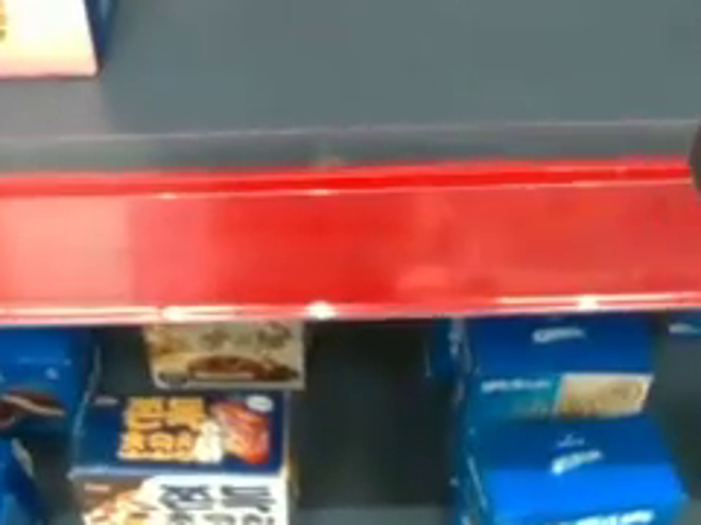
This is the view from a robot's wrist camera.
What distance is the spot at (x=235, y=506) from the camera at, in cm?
49.9
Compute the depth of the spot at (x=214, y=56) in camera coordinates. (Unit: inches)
10.5
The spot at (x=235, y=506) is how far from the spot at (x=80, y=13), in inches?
12.6
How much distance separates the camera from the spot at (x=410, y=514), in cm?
60.0
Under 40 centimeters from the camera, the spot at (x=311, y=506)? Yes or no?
No
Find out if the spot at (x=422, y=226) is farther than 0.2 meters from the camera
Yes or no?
Yes
